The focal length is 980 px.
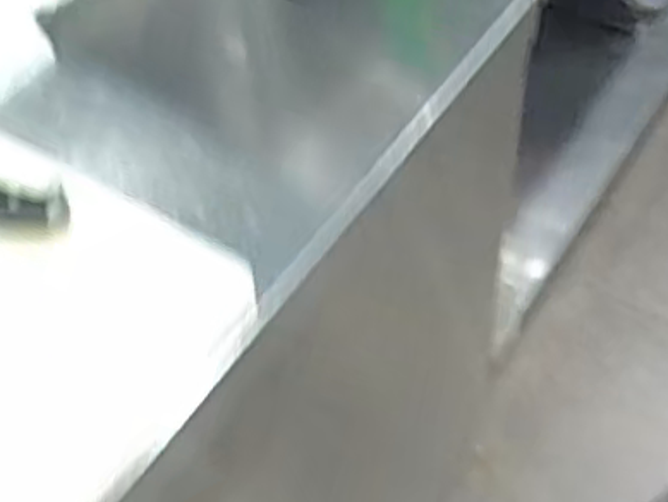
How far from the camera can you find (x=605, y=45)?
65.83 inches

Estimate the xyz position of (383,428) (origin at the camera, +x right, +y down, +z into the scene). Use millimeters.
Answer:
(69, 247, 1393)

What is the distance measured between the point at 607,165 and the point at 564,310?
11.43 inches

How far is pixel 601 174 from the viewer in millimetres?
1665

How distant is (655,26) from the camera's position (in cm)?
170.4

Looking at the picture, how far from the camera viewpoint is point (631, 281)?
1.625 metres

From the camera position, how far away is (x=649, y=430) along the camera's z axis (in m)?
1.434

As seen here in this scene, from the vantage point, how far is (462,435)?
4.638 ft

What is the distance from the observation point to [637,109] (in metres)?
1.727

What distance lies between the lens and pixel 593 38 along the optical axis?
1.658 m

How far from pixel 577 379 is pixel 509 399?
0.113 meters

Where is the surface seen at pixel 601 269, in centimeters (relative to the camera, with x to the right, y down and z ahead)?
(44.5, 2.8, 164.2)

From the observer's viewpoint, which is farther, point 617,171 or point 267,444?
point 617,171

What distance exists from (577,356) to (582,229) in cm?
25.8

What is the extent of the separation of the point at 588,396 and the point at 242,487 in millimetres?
525

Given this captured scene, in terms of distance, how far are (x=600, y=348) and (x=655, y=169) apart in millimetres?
371

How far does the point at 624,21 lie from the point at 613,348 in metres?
0.564

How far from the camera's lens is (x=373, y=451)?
1389mm

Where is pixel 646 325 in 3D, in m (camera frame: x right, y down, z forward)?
(0.493, 0.116, 1.570)

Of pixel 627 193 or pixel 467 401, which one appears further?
pixel 627 193
